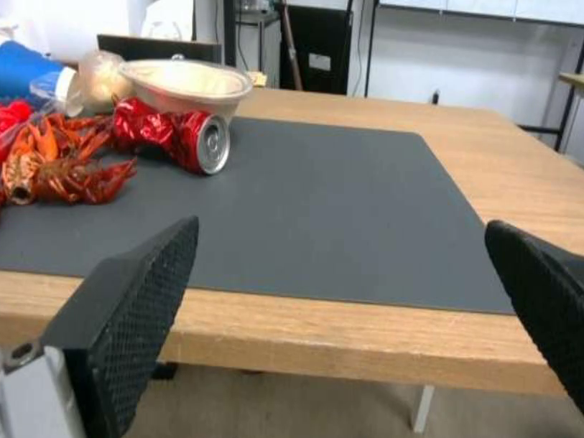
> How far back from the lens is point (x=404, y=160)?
481 mm or so.
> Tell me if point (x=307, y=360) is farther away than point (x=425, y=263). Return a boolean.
false
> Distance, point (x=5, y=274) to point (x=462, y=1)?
2678 mm or so.
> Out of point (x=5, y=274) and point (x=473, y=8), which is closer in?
Point (x=5, y=274) is in front.
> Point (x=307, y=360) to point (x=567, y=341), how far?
That's roughly 158 mm.
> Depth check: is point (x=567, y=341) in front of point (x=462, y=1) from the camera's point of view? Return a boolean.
true
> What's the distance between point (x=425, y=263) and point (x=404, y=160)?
The distance is about 215 mm.
